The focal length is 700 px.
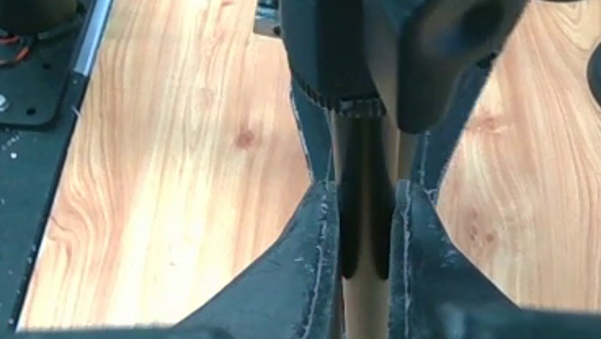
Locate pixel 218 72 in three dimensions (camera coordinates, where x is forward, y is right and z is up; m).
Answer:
(0.520, -0.059, 0.072)

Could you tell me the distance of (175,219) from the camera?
455mm

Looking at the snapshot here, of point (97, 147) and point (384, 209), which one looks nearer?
point (384, 209)

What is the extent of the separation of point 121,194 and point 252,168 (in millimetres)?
85

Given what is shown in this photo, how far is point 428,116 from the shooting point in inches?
3.09

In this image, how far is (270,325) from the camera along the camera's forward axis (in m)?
0.08

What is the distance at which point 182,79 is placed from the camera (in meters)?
0.52

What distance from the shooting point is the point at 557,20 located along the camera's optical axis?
0.55 metres

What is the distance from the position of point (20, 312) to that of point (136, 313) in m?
0.07

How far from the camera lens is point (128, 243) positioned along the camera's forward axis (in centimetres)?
44.7

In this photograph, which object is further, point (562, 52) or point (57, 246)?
point (562, 52)

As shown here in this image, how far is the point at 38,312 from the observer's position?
0.42 m

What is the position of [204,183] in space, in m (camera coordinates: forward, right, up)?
(0.470, -0.061, -0.008)

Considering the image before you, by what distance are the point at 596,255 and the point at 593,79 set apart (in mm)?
146

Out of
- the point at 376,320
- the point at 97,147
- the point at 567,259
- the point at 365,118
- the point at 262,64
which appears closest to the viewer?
the point at 365,118

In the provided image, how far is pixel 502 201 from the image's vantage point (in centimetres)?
46.3

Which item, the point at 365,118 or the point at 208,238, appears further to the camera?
the point at 208,238

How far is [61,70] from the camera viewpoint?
0.51 metres

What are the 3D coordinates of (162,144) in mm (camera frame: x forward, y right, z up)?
(485, -92, 18)

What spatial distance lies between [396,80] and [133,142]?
1.410 ft

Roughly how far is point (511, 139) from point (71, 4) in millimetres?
331

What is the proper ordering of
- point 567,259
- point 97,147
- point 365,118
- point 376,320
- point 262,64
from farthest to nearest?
point 262,64 → point 97,147 → point 567,259 → point 376,320 → point 365,118

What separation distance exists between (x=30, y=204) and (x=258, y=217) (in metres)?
0.14
